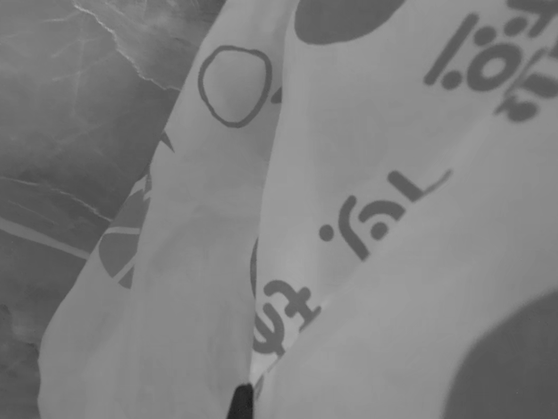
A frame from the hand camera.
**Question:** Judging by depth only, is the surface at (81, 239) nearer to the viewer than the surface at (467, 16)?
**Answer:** nope

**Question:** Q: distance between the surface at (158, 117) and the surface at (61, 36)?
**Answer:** ~5.7 cm

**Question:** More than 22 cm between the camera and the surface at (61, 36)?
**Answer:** nope

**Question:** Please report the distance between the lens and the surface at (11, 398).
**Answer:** ~13.3 cm

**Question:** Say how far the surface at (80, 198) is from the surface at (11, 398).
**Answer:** ~8.1 cm

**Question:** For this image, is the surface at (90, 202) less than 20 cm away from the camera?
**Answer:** yep

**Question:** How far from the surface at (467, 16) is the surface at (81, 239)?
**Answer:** ~15.8 cm

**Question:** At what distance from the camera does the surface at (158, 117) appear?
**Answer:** ~17.8 cm

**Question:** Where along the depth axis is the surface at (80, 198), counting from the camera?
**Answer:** ~15.5 cm

